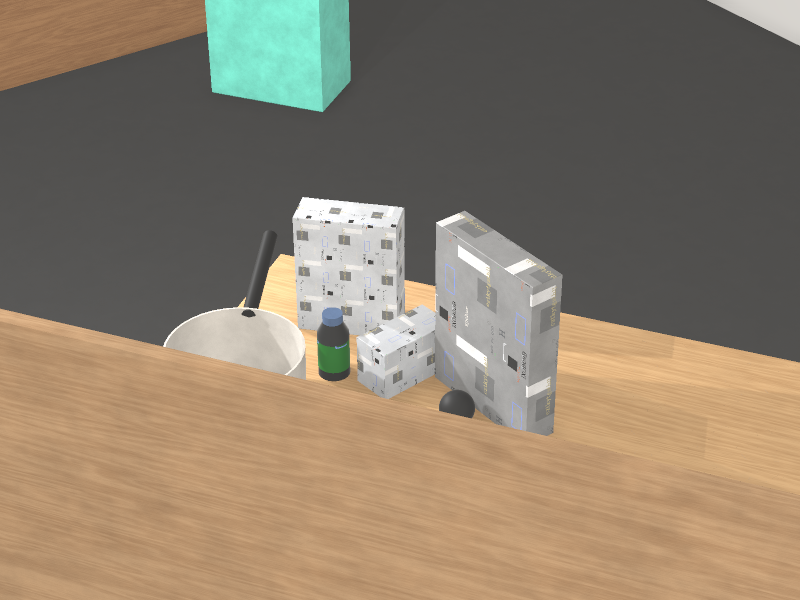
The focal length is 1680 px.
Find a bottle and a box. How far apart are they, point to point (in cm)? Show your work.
Bottle: at (333, 346), depth ~ 244.0 cm
Box: at (349, 262), depth ~ 249.8 cm
Gap in the image plane ~ 12.5 cm
Depth gap = 249.8 - 244.0 = 5.8 cm
Distance = sqrt(gap in the image plane**2 + depth gap**2) = sqrt(12.5**2 + 5.8**2) = 13.8 cm
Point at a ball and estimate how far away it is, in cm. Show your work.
Position in the image: (457, 403)
Opposite edges: (441, 398), (474, 406)
Span in pixels = sqrt((474 - 441)**2 + (406 - 398)**2) = 34 px
Physical span ~ 4.8 cm
Distance from the camera = focal length * physical span / span in pixels = 1680 * 4.8 / 34 = 237.2 cm
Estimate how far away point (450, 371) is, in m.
2.440
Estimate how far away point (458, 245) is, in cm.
230.4
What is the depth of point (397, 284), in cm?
251.1
